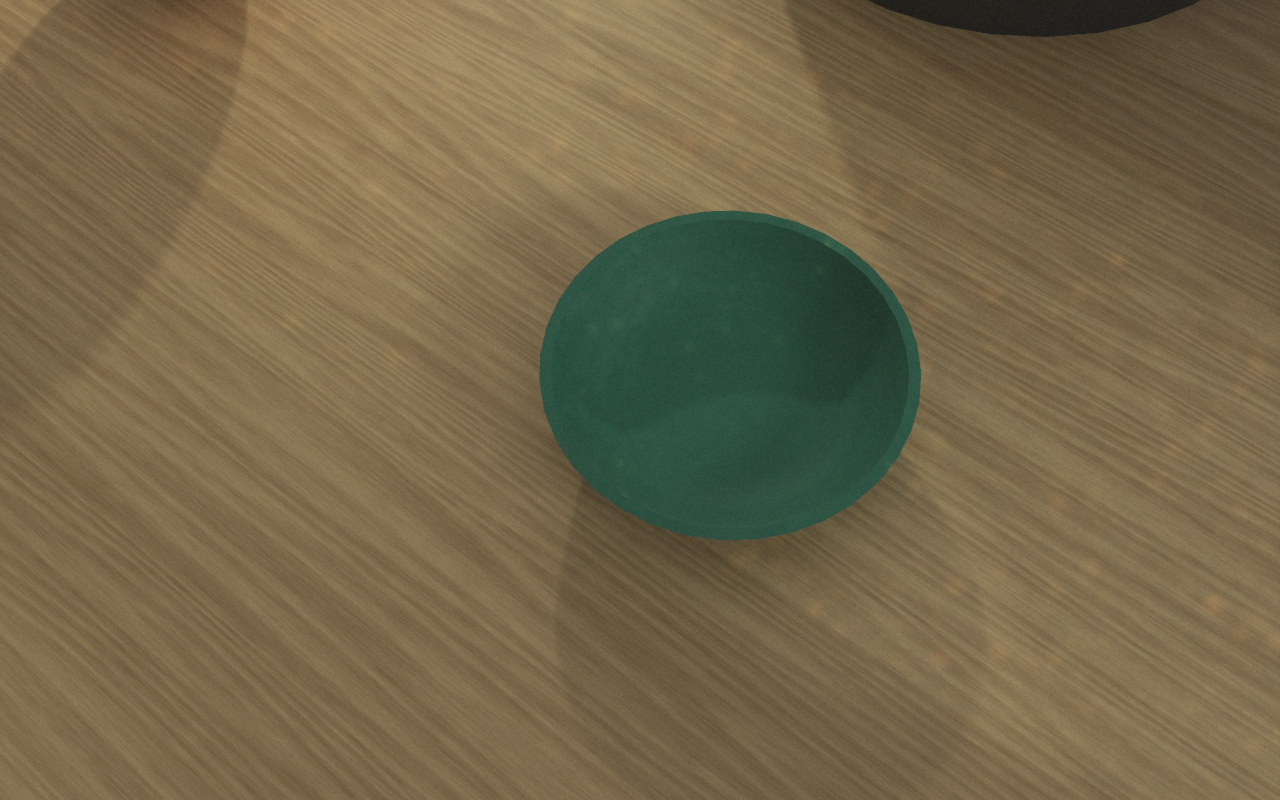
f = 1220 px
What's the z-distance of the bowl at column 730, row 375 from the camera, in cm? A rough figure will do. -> Roughly 32 cm from the viewpoint.
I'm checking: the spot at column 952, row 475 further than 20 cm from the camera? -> yes
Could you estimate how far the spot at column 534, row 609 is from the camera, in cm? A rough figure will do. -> That's 30 cm.
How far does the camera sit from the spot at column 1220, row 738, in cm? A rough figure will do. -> It's about 28 cm away.
